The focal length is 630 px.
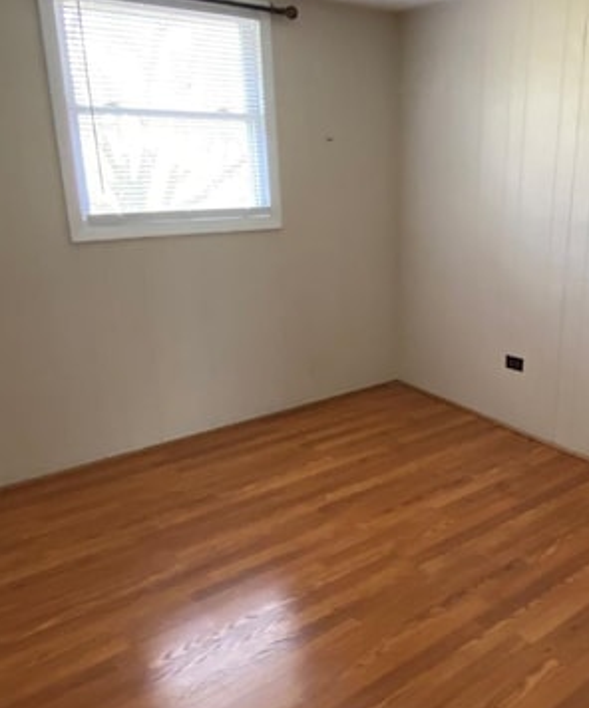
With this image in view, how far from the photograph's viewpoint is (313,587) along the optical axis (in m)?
2.34

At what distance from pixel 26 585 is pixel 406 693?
1.41 metres

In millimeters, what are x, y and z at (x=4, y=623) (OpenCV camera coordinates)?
(-873, 835, 2371)

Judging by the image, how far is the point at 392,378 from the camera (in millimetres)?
4201

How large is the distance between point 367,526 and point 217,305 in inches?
56.4

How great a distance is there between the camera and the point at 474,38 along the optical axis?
3.01m

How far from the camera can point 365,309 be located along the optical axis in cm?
394

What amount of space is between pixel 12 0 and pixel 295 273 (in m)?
1.76

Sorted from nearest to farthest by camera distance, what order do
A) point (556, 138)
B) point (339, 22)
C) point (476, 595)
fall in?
point (476, 595)
point (556, 138)
point (339, 22)

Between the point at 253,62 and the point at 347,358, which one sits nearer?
the point at 253,62

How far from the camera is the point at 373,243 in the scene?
3827 millimetres

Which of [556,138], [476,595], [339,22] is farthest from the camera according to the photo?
[339,22]

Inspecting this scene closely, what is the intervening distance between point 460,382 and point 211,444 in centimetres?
143

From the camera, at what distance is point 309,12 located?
10.6 ft

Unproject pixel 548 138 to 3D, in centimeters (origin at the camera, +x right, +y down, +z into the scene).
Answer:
(123, -105, 277)

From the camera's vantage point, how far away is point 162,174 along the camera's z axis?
315 centimetres

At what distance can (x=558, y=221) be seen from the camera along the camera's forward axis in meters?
2.83

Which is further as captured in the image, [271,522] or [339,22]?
[339,22]

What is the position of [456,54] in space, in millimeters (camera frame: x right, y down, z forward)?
(876, -1627, 3136)

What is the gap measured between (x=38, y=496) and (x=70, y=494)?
0.13 meters

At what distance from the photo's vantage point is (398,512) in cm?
272

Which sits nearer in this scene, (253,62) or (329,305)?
(253,62)

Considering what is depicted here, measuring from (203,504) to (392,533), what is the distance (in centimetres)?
85
